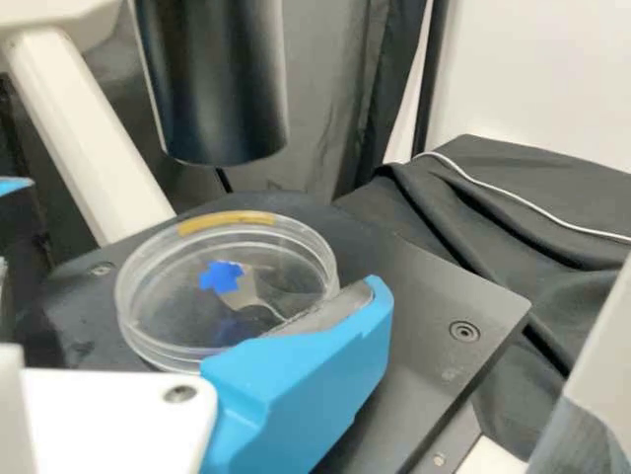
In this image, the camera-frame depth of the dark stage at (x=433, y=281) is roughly 20.7 cm.
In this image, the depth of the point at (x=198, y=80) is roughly 13.0 cm.
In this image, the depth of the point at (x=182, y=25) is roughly 12.2 cm.
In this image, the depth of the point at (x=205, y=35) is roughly 12.4 cm.
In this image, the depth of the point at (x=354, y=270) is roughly 21.5 cm.
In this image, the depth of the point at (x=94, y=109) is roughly 26.4 cm.
